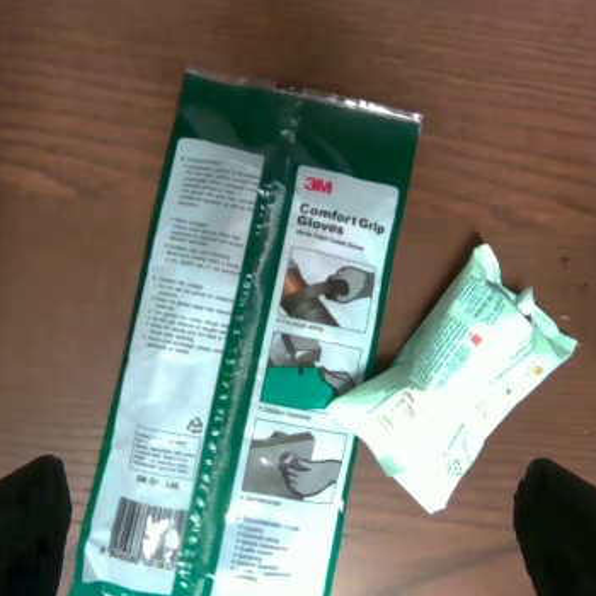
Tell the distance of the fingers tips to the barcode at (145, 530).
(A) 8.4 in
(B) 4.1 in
(A) 8.4 in
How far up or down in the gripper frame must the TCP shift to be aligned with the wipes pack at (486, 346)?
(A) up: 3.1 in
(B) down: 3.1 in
(B) down: 3.1 in
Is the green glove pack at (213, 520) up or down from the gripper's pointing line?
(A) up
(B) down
(B) down
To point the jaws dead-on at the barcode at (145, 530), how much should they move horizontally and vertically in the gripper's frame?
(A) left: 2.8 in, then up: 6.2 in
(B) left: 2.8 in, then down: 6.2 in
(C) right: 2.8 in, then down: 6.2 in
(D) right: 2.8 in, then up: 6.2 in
(B) left: 2.8 in, then down: 6.2 in
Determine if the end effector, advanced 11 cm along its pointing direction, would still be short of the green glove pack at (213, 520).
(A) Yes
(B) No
(A) Yes
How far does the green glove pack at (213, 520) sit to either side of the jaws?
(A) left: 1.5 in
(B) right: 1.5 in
(A) left: 1.5 in
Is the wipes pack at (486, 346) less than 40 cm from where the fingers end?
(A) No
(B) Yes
(B) Yes
